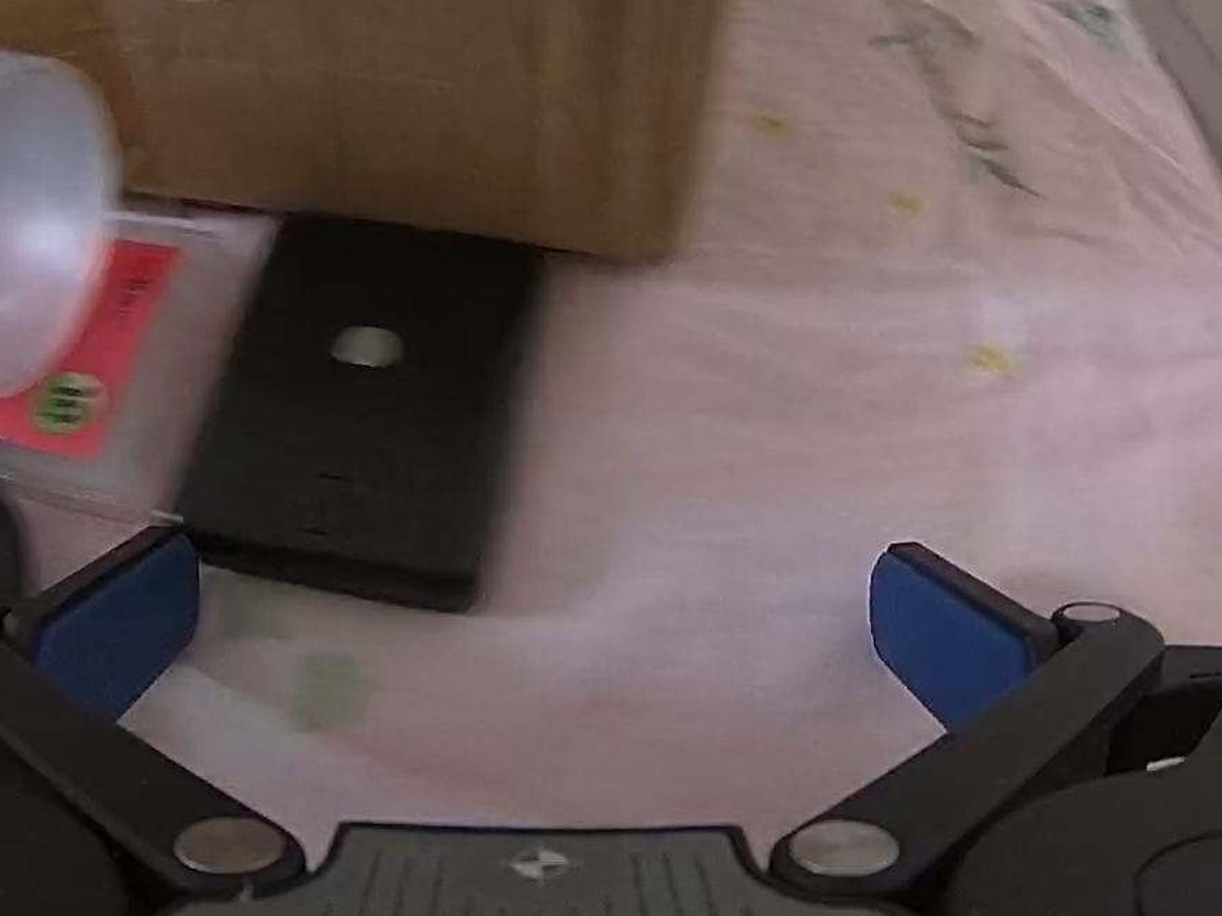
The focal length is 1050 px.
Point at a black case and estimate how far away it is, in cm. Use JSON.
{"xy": [346, 470], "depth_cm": 15.5}
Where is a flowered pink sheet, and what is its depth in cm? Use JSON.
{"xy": [966, 306], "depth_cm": 18.8}
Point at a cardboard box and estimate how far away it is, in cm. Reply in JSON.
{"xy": [470, 35], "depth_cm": 15.1}
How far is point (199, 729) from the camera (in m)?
0.135
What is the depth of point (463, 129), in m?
0.166
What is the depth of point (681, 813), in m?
0.131
